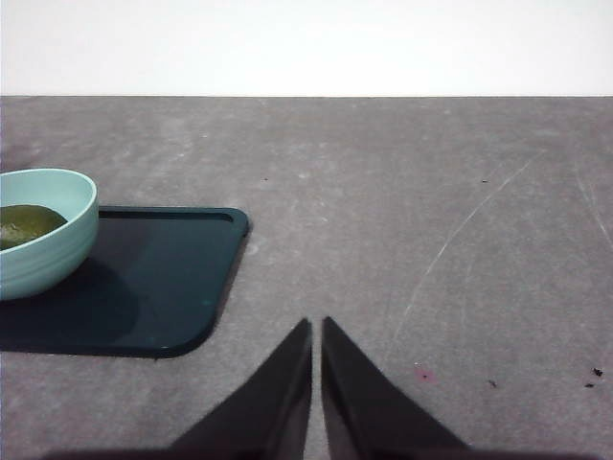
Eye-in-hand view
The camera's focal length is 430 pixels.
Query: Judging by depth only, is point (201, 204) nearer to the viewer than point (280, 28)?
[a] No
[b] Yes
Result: b
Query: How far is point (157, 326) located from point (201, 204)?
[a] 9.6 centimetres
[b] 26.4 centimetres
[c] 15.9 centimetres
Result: c
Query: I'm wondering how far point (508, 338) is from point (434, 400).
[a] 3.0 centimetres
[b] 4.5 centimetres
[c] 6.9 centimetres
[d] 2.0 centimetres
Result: c
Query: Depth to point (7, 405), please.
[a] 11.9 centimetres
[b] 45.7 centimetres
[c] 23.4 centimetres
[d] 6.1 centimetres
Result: c
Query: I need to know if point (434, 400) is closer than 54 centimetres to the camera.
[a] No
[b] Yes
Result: b
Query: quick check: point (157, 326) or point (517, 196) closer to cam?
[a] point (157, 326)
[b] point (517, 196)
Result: a
